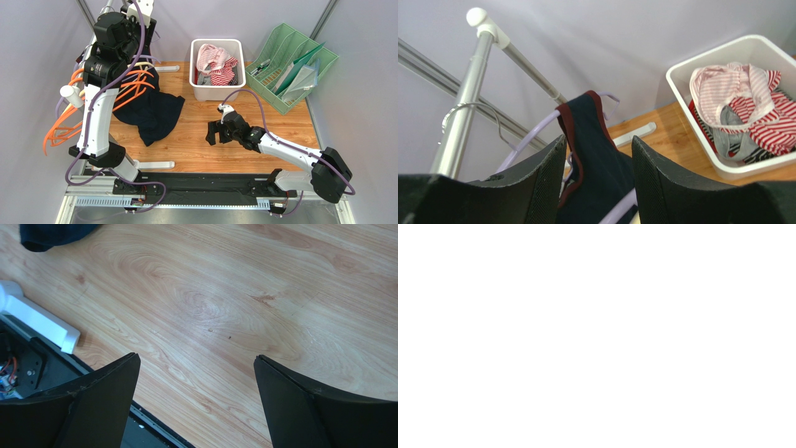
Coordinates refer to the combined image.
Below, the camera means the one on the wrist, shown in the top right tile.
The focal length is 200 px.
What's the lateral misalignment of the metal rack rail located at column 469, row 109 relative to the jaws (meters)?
left 0.137 metres
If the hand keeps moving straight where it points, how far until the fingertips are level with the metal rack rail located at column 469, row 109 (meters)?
0.057 metres
